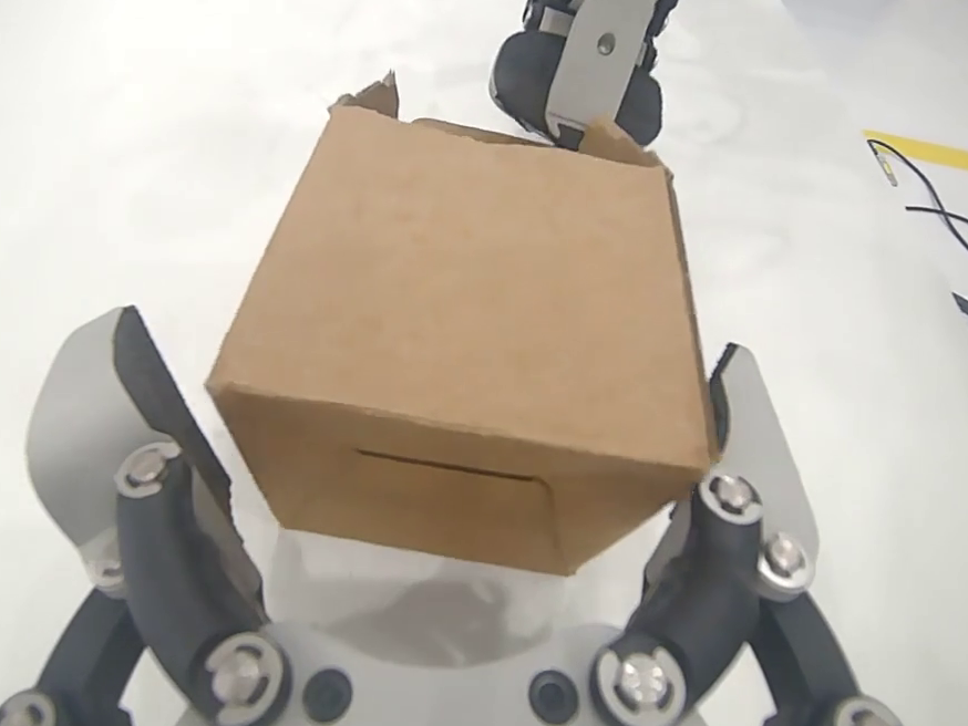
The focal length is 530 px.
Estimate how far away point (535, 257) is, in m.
0.103
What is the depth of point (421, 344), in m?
0.090
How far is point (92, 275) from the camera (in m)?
0.189
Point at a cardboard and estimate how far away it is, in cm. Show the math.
Location: (462, 356)
Edges: (250, 283), (705, 383)
Size in the image = √((705 − 250)² + (383 − 283)²) = 466 px
Physical size ≈ 8.3 cm
Depth = focal length × physical size / size in the image = 530 × 8.3 / 466 = 9.4 cm
